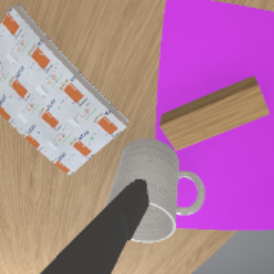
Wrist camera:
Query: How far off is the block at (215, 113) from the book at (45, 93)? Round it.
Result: 23 centimeters
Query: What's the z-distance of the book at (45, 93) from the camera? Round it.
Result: 36 centimeters
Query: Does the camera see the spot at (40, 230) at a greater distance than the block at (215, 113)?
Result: yes
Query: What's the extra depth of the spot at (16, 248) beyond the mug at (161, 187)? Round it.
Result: 39 centimeters
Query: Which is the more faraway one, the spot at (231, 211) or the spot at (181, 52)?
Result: the spot at (231, 211)
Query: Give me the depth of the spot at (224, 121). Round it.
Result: 31 centimeters
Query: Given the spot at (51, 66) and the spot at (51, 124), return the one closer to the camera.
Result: the spot at (51, 66)
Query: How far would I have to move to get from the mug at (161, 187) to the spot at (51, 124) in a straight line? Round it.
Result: 18 centimeters
